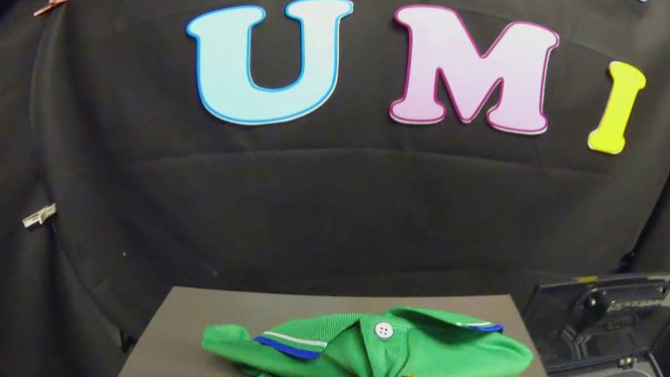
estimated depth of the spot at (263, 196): 700 mm
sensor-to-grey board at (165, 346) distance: 249 mm
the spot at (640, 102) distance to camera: 554 mm
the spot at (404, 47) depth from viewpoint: 574 mm
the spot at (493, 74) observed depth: 584 mm
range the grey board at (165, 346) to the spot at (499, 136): 712 mm
